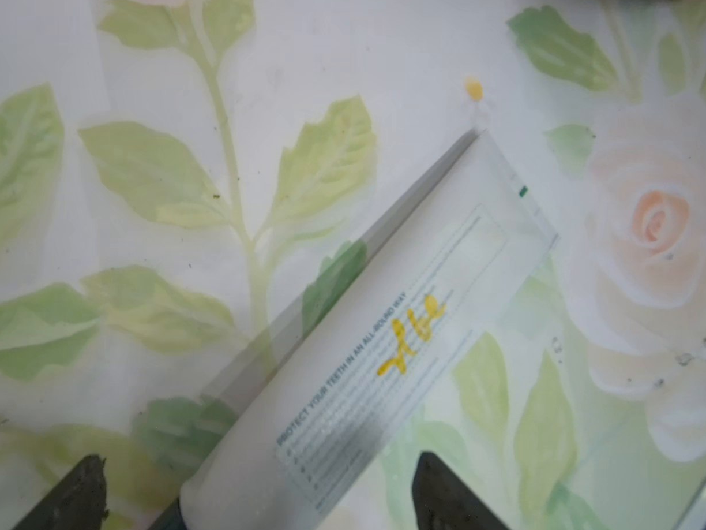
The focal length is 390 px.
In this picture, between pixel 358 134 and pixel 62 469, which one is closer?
pixel 62 469

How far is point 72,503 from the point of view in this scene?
0.227ft

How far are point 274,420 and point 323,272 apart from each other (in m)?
0.046

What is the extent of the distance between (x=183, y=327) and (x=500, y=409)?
0.114m

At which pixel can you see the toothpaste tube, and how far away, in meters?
(370, 355), 0.126 meters

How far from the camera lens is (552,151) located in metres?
0.172

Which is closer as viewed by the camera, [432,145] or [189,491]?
[189,491]

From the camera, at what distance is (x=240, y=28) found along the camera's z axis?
0.406 ft

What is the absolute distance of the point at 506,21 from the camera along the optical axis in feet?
0.552

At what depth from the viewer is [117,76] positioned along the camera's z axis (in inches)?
4.23

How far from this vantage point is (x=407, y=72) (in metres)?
0.148

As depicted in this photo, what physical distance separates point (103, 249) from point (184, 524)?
0.076 meters

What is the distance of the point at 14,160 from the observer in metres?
0.094

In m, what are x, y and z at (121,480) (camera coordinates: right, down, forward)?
(-0.066, 0.058, 0.101)

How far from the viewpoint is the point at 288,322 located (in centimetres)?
12.3

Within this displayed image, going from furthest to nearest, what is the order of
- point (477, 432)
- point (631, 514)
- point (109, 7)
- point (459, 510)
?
point (631, 514) → point (477, 432) → point (109, 7) → point (459, 510)

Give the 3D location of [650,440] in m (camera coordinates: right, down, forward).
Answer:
(0.110, 0.063, 0.179)
